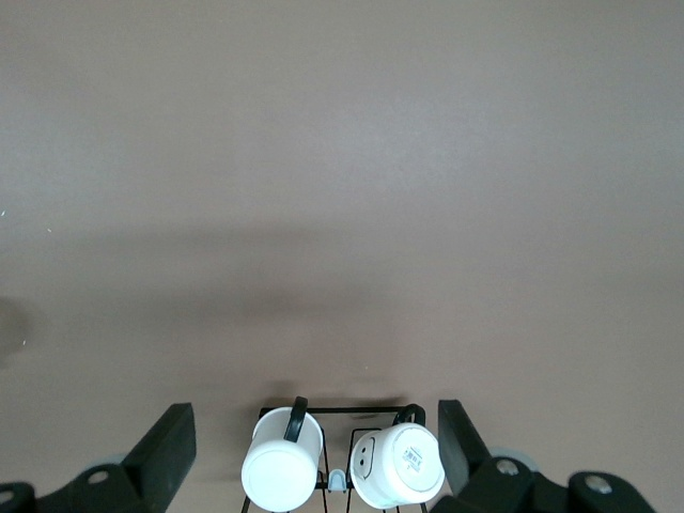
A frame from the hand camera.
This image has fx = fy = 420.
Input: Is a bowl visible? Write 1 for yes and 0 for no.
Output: 0
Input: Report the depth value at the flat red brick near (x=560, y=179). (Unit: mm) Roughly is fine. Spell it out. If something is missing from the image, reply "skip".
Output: skip
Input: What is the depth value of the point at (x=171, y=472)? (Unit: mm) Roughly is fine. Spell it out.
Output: one hundred twenty-nine millimetres
